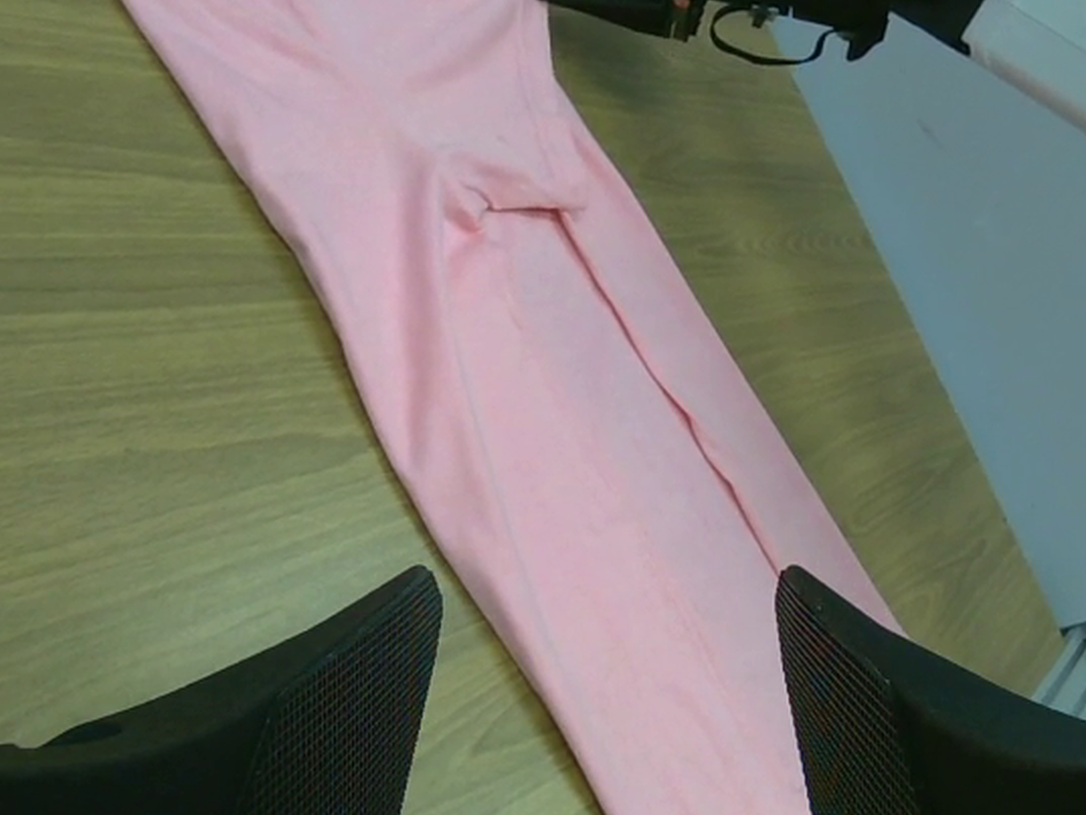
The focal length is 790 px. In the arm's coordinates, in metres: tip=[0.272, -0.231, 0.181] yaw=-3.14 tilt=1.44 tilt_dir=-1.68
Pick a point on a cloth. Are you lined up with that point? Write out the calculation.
Cloth: at (583, 447)
Where the gripper would land, going straight down: (292, 729)
Gap right in the image ≈ 0.113 m
Gap up in the image ≈ 0.155 m
Image right, in the arm's axes = (cos(yaw), sin(yaw)) = (cos(-3.14), sin(-3.14)) = (-1.000, -0.002)
Image up, in the arm's axes = (-sin(yaw), cos(yaw)) = (0.002, -1.000)
Move = gap right * image right + gap up * image up = 0.113 * (-1.000, -0.002) + 0.155 * (0.002, -1.000) = (-0.113, -0.155) m
New position = tip + move = (0.272, -0.231) + (-0.113, -0.155) = (0.159, -0.386) m
Distance to move = sqrt((-0.113)^2 + (-0.155)^2) = 0.192 m
Lined up (within 0.02 m)? 0.192 >= 0.02, so no
